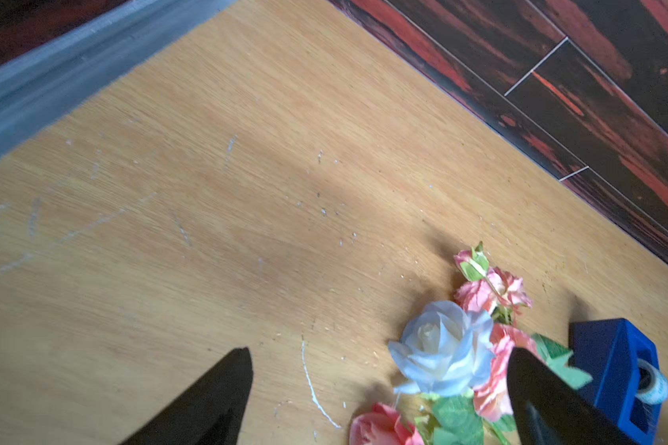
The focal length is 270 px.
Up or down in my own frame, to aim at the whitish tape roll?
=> down
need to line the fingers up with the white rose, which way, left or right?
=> right
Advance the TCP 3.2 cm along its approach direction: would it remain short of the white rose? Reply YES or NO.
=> YES
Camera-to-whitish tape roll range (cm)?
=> 27.7 cm
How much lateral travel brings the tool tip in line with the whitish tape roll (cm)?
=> right by 29.1 cm
